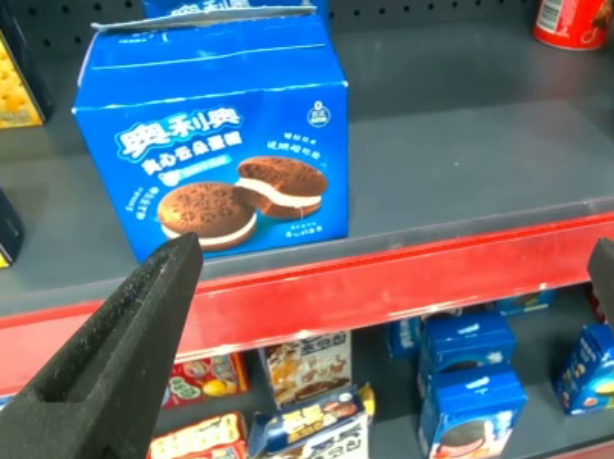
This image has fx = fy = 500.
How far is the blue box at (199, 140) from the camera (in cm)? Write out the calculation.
Real size ≈ 10.8 cm
Opposite edges: (91, 150), (346, 127)
Apparent size = √((346 − 91)² + (150 − 127)²) = 256 px
Depth = focal length × real size ÷ apparent size = 500 × 10.8 ÷ 256 = 21.1 cm
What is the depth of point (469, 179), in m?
0.314
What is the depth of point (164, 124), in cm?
20.5
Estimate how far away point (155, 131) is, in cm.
20.6
